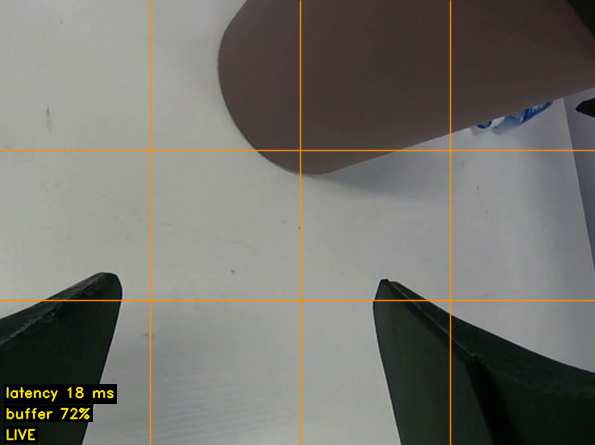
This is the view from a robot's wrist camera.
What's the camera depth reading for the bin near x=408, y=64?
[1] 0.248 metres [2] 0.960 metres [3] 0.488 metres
1
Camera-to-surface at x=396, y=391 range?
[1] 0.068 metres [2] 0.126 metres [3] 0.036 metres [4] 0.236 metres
2
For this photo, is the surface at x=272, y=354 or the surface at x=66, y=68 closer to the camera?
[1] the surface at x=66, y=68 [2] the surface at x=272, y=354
1
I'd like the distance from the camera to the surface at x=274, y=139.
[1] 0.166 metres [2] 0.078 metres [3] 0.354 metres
3
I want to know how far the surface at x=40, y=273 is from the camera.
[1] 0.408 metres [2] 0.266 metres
2
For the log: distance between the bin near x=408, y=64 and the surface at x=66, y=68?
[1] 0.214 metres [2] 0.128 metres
1
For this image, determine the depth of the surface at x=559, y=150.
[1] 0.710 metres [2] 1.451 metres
1
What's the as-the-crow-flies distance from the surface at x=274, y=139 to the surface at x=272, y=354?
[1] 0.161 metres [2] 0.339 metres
1
